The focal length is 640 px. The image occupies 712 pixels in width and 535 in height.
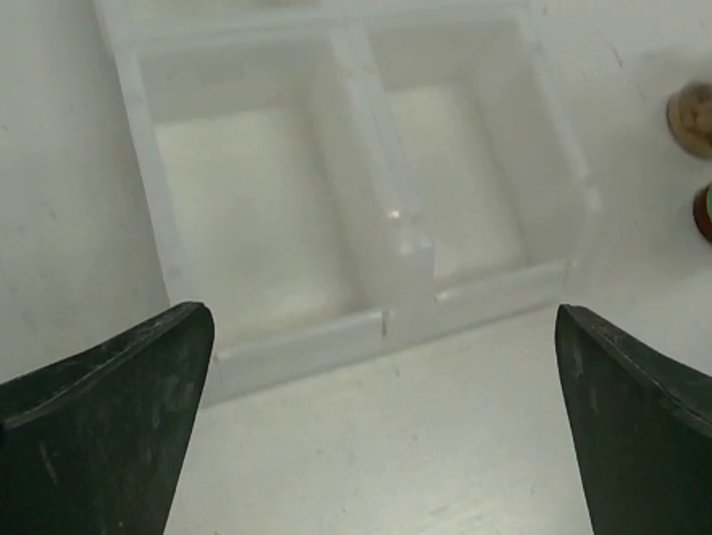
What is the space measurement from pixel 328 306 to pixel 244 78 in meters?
0.14

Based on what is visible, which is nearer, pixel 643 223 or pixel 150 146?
pixel 150 146

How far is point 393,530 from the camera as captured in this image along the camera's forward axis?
362mm

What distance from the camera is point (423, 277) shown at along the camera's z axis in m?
0.34

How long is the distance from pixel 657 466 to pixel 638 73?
48.1 centimetres

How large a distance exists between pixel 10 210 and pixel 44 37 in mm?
111

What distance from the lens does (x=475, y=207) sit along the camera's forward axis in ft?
1.39

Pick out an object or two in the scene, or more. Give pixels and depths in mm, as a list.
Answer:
- divided tray (356, 96): 339 mm

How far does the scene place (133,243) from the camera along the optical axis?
371mm

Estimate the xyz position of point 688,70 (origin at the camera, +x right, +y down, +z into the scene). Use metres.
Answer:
(0.278, -0.165, 0.503)

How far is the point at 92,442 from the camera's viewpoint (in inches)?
3.95

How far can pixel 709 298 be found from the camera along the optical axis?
17.72 inches

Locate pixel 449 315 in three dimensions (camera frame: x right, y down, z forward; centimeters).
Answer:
(5.4, 2.8, 36.4)

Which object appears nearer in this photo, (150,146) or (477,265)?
(150,146)

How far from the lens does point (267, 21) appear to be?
1.090 ft

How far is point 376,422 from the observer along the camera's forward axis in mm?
376

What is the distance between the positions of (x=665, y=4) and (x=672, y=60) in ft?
0.18

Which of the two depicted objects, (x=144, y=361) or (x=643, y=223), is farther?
(x=643, y=223)
